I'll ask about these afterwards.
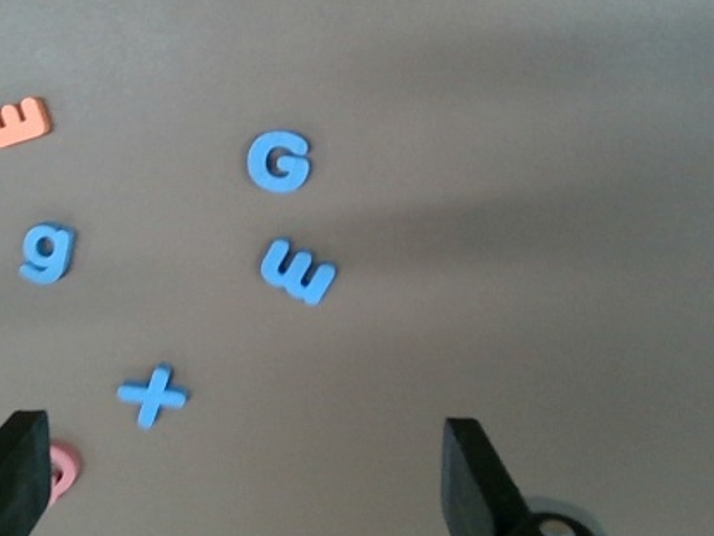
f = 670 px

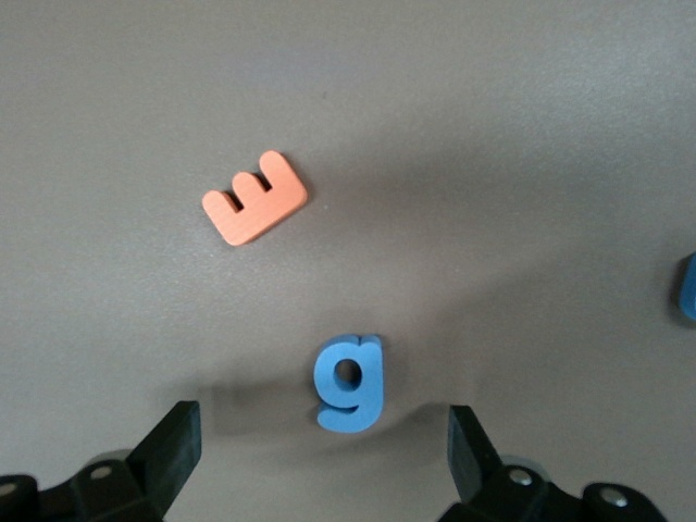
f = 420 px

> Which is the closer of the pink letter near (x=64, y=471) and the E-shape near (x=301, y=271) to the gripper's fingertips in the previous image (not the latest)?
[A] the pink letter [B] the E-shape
B
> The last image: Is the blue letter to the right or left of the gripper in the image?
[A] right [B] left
A
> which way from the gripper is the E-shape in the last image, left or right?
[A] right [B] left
B
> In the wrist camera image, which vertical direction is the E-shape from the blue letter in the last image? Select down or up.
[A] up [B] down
A
